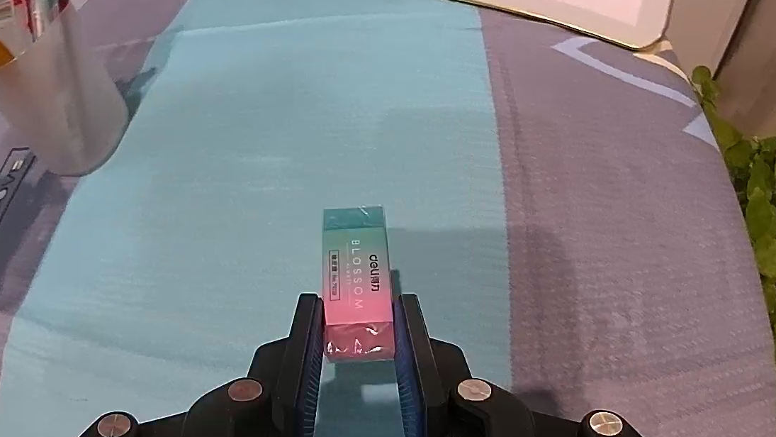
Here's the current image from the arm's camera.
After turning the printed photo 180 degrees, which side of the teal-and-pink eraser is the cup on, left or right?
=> right
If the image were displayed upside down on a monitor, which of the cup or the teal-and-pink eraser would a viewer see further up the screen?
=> the teal-and-pink eraser
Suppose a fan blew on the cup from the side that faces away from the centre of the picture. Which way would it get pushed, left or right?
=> right
